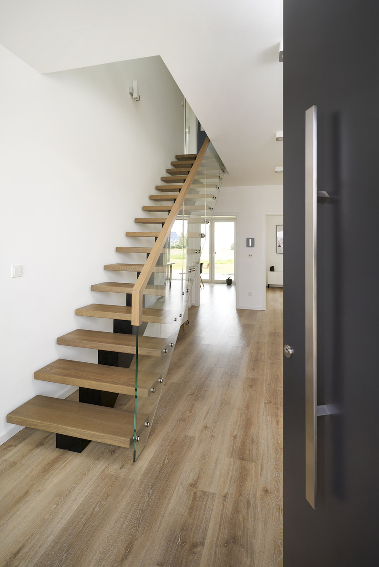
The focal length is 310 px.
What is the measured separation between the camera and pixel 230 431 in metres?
2.27

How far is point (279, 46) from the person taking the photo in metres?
2.13

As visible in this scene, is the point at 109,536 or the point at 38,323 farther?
the point at 38,323

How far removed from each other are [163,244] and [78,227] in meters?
0.98

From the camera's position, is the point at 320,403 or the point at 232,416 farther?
the point at 232,416

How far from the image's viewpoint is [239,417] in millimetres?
2471

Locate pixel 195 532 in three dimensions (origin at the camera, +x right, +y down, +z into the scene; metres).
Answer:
(0.03, 1.18, 1.46)

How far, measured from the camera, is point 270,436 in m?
2.21

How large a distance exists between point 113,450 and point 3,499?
0.65 meters

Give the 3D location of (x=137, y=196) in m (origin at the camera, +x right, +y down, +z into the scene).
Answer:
(-0.72, -1.21, 4.30)

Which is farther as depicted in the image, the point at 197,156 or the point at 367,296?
the point at 197,156

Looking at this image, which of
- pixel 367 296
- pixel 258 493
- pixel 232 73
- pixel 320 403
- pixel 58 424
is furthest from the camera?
pixel 232 73

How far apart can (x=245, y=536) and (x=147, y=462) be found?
0.73 meters

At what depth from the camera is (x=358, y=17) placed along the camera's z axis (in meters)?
0.60

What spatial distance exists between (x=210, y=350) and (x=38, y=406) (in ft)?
7.71

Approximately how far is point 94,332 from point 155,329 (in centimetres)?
92

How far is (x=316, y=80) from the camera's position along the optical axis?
2.63ft

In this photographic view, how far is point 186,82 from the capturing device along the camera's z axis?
102 inches

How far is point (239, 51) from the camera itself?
7.17 feet

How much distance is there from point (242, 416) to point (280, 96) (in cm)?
286

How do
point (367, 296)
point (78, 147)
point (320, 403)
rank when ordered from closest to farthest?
point (367, 296) → point (320, 403) → point (78, 147)

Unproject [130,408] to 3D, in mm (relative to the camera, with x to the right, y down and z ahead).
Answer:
(-503, 1066, 2617)

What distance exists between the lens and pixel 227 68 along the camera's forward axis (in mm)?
2381
